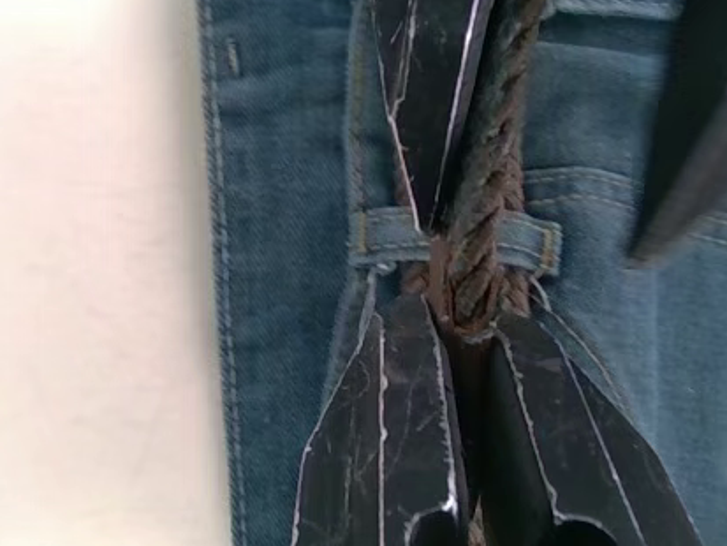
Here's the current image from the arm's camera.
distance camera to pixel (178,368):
17.5 cm.
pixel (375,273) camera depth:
16.7 cm.
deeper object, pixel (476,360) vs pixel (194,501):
Pixel (194,501).
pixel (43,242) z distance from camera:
17.0 cm.
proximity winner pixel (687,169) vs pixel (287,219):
Pixel (687,169).
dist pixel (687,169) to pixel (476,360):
3.3 cm.
